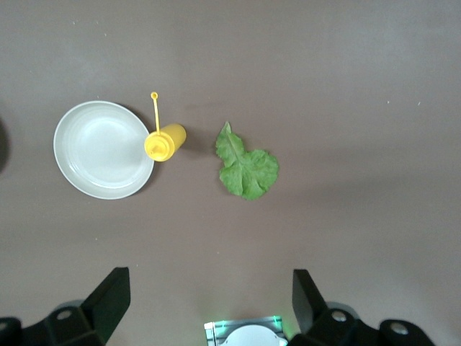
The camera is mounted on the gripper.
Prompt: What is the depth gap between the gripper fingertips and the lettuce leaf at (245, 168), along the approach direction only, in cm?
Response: 42.2 cm

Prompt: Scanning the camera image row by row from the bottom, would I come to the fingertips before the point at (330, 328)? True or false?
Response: false

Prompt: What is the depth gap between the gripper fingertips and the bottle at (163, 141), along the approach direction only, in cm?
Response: 26.2 cm

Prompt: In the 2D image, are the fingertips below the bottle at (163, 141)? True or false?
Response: true

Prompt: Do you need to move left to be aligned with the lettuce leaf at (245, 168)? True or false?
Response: false

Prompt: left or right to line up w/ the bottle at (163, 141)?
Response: left

